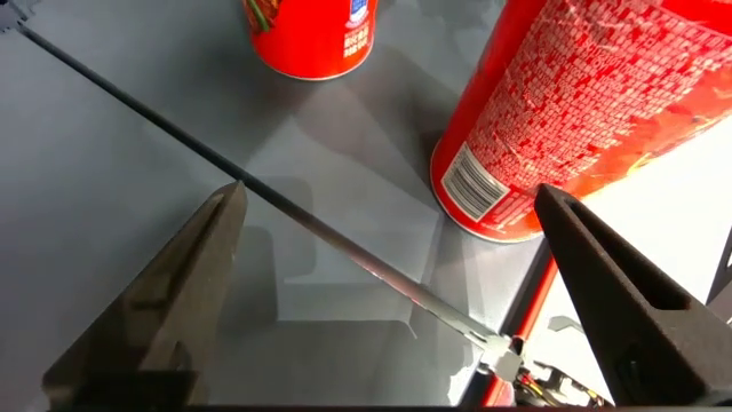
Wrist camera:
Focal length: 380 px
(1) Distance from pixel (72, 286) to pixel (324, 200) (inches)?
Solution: ~4.3 inches.
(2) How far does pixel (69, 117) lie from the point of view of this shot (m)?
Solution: ~0.183 meters.
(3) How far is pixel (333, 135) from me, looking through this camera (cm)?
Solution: ~19.0 centimeters.
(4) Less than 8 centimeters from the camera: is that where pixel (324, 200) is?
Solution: Nope.
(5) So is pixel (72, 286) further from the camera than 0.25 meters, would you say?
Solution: Nope.
